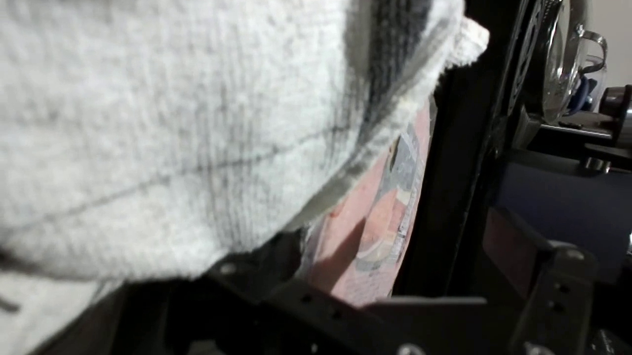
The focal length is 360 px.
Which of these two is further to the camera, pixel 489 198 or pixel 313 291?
pixel 489 198

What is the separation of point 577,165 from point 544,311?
0.40m

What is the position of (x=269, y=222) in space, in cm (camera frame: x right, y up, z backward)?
(-1.4, -1.3, -10.8)

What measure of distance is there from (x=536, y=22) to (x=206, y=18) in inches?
18.54

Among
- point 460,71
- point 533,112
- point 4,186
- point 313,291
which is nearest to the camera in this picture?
point 4,186

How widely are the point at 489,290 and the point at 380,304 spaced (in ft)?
1.15

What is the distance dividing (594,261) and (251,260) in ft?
0.34

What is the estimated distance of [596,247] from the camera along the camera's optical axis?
33.3 centimetres

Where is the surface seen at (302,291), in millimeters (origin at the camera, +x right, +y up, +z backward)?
(-4, -28, -91)

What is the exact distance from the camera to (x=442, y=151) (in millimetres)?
346

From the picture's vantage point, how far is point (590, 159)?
1.287 feet

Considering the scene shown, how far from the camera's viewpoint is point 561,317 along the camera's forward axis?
0.08 m

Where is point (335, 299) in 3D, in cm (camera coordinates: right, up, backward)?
(0.4, -3.0, -8.9)

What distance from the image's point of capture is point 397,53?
10.0cm

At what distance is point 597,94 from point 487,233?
1174mm

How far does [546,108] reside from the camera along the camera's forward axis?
23.75 inches

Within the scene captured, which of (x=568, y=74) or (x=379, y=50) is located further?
(x=568, y=74)

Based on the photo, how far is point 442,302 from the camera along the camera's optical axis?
9.6 cm

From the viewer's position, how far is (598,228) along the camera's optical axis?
33.8cm

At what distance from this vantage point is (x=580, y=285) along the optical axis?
93 mm

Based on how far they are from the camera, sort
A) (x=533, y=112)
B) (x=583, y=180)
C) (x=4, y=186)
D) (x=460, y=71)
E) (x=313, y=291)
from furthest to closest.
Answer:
(x=533, y=112), (x=583, y=180), (x=460, y=71), (x=313, y=291), (x=4, y=186)

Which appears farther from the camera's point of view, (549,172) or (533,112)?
(533,112)

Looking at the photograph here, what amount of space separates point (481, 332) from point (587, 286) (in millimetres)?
33
